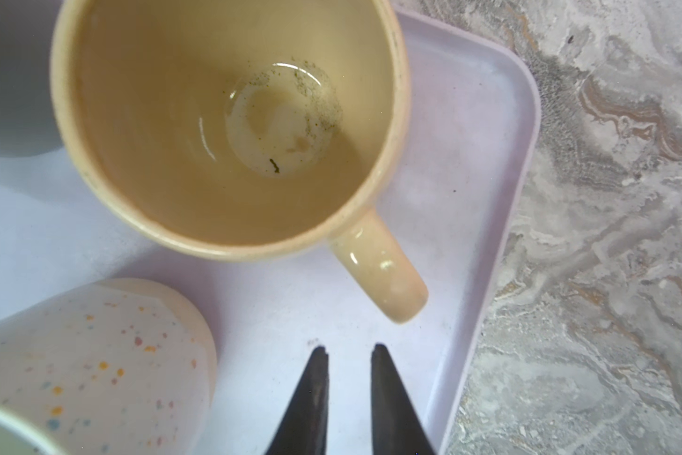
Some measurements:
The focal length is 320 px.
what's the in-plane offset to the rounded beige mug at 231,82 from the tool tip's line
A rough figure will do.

52 millimetres left, 61 millimetres up.

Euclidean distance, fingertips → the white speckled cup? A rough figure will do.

73 millimetres.

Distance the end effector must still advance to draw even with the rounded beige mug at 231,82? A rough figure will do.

90 millimetres.

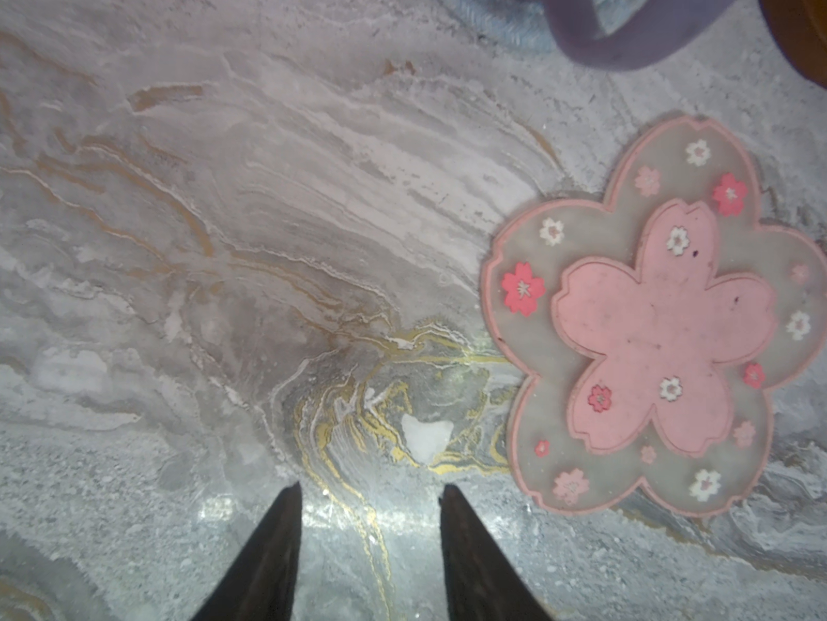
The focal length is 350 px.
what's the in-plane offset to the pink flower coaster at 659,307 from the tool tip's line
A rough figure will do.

119 millimetres right, 24 millimetres up.

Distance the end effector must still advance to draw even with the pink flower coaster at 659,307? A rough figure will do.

63 millimetres.

